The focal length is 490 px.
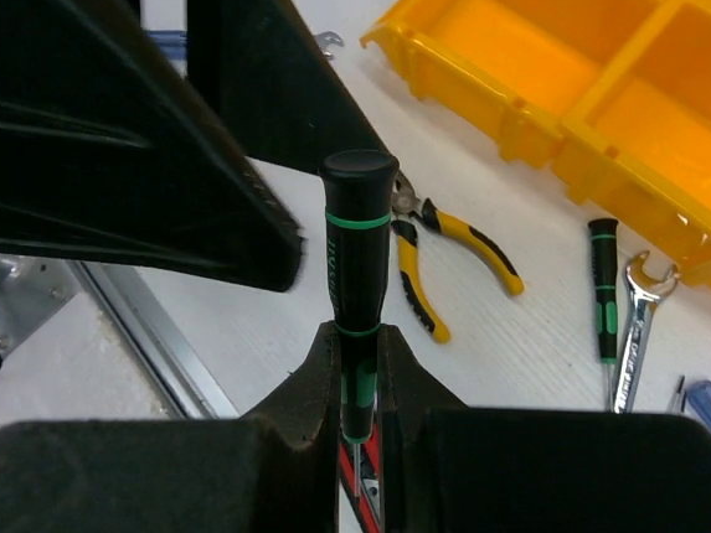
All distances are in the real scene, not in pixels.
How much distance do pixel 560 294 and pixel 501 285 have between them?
0.04 m

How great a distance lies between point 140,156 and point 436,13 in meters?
0.36

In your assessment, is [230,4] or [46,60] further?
[230,4]

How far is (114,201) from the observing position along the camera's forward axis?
0.09 m

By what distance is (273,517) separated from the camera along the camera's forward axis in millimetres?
42

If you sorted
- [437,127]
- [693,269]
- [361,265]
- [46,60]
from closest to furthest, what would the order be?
[46,60], [361,265], [693,269], [437,127]

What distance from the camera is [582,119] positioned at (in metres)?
0.28

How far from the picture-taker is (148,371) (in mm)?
381

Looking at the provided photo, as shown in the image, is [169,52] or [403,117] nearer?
[403,117]

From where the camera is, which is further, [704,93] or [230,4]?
[704,93]

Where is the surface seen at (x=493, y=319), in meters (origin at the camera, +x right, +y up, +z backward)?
(0.096, -0.037, -0.340)

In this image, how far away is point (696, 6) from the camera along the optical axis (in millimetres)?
278

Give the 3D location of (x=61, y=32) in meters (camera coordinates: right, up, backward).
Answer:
(-0.049, 0.039, -0.080)

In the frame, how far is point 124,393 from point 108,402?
15mm

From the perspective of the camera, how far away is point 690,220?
258 millimetres

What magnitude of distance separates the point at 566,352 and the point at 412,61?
22.4 centimetres

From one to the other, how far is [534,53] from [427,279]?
198 mm

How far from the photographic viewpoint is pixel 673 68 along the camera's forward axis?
319 millimetres

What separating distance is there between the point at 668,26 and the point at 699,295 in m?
0.17

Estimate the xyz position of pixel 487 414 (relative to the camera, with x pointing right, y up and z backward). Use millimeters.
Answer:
(9, -11, -35)

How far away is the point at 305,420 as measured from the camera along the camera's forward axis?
0.08 metres

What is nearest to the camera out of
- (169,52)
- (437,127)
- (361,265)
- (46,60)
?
(46,60)

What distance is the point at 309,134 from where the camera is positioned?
0.16 metres
